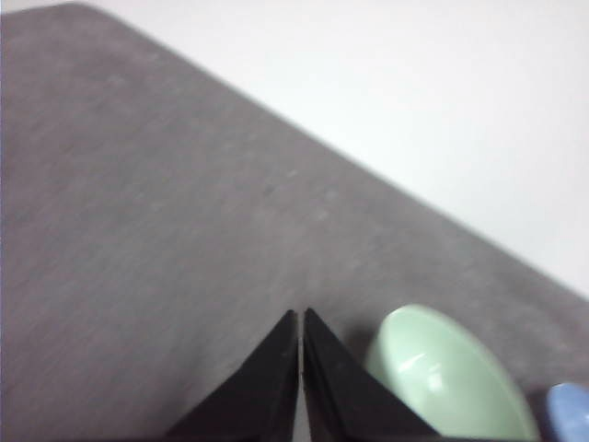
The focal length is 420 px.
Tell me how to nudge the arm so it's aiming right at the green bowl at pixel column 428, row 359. Shift 10.7cm to the right and 16.5cm down.
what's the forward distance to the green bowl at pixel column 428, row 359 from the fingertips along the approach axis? Roughly 19.0cm.
